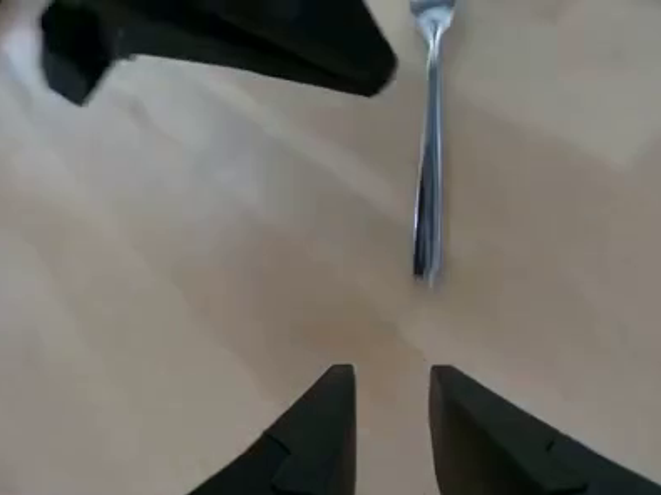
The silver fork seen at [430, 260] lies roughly 0.102 m from the fingertips.
